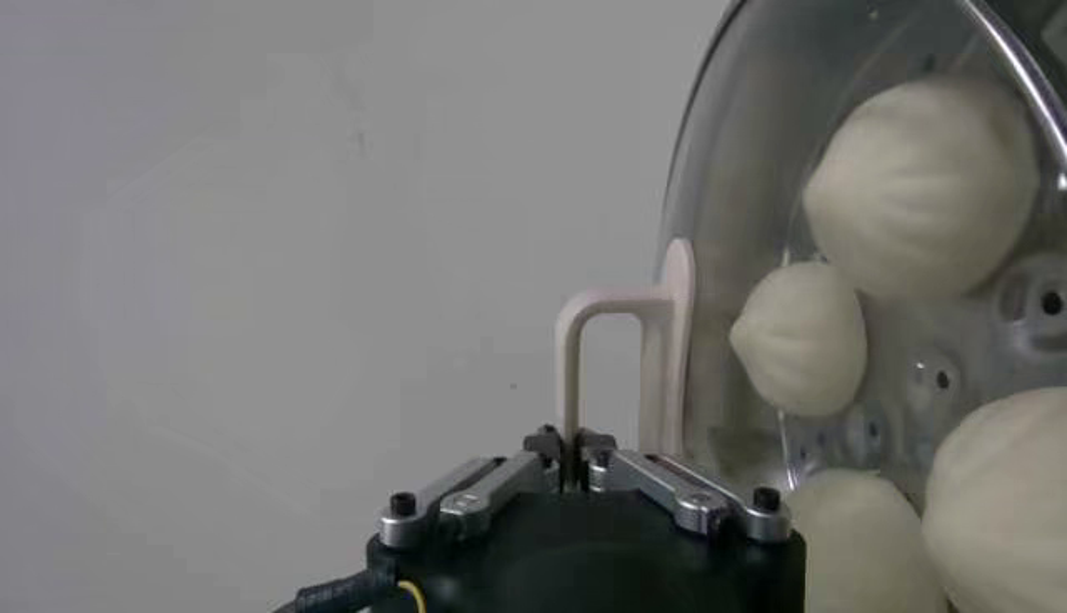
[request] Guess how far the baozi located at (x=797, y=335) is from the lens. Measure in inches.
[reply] About 9.9 inches.
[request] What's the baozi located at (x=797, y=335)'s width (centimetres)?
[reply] About 5.7 centimetres.
